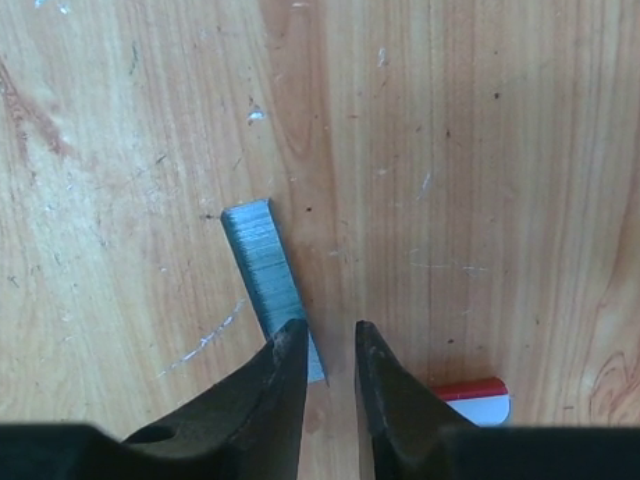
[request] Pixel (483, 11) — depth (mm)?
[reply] 126 mm
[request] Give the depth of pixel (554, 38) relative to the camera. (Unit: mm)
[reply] 129 mm
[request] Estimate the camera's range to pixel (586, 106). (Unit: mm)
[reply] 135 mm
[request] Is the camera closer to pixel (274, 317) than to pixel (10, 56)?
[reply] no
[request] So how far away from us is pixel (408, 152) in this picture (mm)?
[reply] 138 mm
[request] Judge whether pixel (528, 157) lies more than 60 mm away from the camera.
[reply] yes
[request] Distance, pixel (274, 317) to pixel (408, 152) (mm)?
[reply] 58 mm
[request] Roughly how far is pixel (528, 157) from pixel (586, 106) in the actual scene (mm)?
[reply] 19 mm
